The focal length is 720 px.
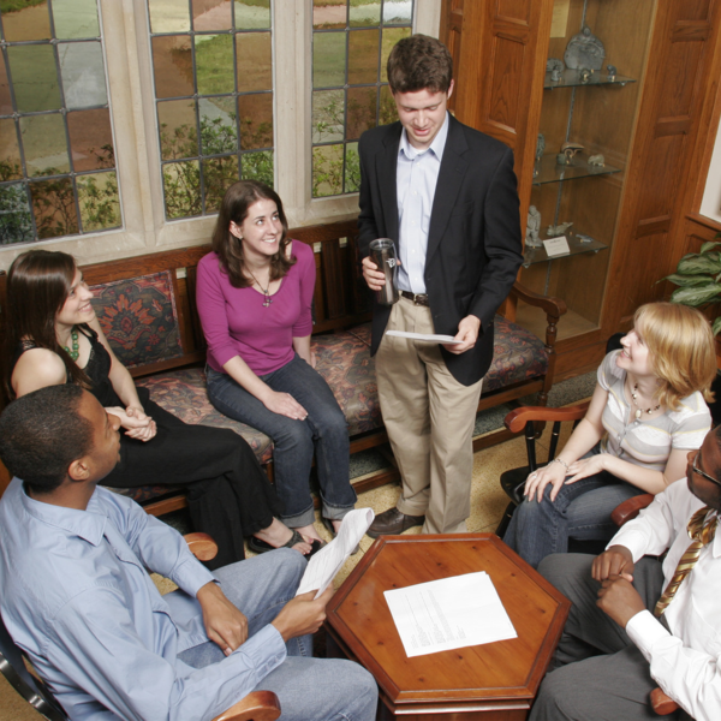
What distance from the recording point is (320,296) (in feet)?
11.0

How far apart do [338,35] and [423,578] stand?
237 cm

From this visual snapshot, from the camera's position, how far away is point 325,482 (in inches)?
109

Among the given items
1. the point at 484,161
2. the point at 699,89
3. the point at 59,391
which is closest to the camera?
the point at 59,391

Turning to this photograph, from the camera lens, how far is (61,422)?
141 centimetres

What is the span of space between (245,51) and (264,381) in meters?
1.39

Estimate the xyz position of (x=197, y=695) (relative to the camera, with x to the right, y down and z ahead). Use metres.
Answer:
(-0.33, 0.67, 1.44)

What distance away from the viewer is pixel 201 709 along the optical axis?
1.43 m

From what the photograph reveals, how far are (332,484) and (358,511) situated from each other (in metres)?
1.00

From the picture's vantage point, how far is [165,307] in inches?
116

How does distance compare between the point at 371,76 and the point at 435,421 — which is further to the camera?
the point at 371,76

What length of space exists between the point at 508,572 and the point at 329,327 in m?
1.67

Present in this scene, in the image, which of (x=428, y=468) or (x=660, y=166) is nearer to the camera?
(x=428, y=468)

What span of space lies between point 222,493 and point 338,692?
1.00m

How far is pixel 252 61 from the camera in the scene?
303cm

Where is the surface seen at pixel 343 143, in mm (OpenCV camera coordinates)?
(-82, -1022, 3387)

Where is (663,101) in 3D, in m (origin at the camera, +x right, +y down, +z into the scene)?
(1.50, -1.28, 3.55)

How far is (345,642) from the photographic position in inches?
71.4

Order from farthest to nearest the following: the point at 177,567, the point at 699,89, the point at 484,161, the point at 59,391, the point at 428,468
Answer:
the point at 699,89 → the point at 428,468 → the point at 484,161 → the point at 177,567 → the point at 59,391

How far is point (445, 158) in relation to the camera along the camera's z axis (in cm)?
228

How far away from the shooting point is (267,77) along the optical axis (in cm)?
309

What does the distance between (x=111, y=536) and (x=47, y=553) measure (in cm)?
21

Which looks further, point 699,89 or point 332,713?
point 699,89
